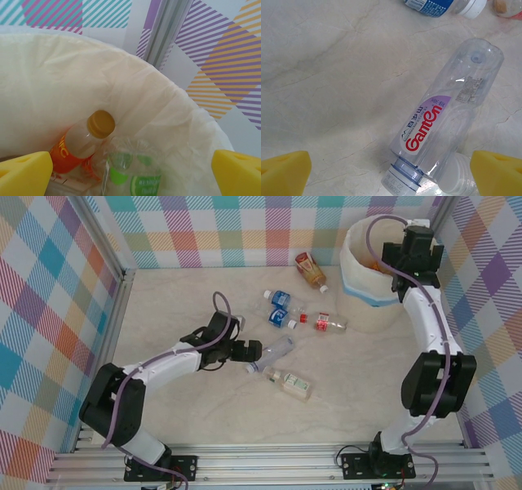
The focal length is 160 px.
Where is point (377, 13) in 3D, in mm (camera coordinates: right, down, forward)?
(-14, -103, 193)

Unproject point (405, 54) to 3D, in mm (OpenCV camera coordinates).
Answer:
(20, -54, 196)

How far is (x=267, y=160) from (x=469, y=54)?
0.183 m

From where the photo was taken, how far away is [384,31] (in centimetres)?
19.2

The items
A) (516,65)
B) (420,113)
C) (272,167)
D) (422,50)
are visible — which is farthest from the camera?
(516,65)

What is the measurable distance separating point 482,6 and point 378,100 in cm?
16.5

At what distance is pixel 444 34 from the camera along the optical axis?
218 millimetres

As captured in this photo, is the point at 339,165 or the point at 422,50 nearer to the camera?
the point at 339,165

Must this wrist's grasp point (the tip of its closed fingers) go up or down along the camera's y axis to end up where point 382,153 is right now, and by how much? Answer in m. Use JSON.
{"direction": "down", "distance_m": 0.024}

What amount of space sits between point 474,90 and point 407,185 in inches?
4.34

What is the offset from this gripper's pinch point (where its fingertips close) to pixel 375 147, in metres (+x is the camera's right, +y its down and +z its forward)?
(-0.016, 0.017, 0.079)

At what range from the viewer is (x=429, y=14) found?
191 mm

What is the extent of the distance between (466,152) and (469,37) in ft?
0.530

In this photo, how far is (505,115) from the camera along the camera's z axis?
231 millimetres

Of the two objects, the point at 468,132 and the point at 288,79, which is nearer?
the point at 288,79

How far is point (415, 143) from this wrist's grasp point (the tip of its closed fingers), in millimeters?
46

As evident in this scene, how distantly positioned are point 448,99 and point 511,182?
0.089 metres

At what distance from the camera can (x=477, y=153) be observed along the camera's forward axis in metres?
0.088

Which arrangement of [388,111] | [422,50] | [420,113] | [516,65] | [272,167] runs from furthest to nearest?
[516,65] > [422,50] > [388,111] > [420,113] > [272,167]

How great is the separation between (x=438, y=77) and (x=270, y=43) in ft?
0.569

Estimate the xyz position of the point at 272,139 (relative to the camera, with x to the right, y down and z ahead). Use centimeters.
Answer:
(-10.7, 3.8, 14.6)

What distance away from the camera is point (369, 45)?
185mm

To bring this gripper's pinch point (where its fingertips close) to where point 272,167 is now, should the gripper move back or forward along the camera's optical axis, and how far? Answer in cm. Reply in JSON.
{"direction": "back", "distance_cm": 2.3}

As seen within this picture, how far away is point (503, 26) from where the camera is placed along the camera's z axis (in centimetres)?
25.5

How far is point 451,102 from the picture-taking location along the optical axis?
0.480 feet

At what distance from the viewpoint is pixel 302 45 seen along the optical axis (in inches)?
6.44

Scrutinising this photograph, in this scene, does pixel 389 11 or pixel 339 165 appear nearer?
pixel 339 165
